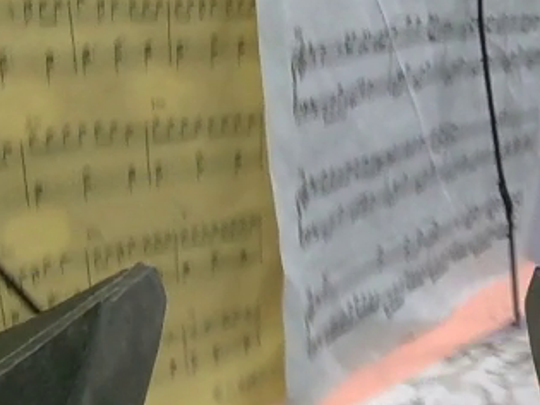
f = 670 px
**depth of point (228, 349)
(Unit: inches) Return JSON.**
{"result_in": 11.1}

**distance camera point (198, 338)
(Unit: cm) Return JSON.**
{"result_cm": 27.3}

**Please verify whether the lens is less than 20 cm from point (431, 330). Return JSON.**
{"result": false}

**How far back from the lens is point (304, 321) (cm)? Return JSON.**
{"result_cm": 27.7}

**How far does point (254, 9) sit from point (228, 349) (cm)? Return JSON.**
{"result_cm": 13.6}

